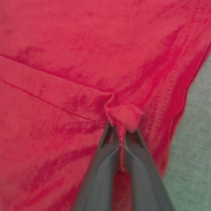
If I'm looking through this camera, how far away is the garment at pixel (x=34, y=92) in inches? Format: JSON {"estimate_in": 4.3}
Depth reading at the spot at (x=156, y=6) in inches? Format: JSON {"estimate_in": 4.5}
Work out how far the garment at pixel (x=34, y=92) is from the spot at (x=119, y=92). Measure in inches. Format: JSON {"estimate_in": 2.0}
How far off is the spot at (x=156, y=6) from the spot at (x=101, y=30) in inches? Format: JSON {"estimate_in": 1.6}
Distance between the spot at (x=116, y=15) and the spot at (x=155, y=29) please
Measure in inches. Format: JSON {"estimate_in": 1.1}
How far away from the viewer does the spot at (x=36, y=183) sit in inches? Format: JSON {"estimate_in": 3.9}
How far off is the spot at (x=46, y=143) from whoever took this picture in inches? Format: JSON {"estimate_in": 4.0}
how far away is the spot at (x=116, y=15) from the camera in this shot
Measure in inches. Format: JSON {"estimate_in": 4.6}
